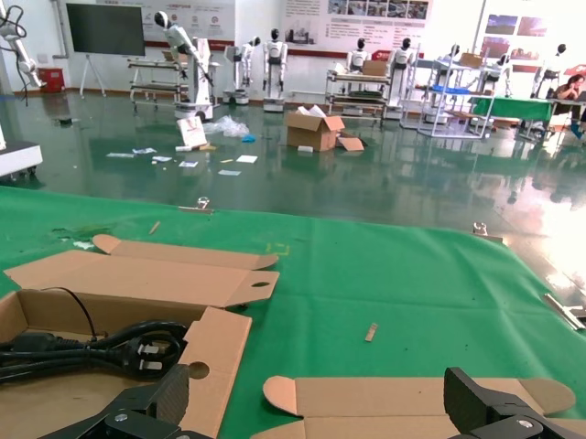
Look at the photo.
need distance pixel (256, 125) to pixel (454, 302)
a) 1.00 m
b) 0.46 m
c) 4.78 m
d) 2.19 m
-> c
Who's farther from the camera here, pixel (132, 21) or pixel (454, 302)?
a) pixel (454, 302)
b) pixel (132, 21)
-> b
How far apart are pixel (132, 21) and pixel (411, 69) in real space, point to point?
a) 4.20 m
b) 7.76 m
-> a
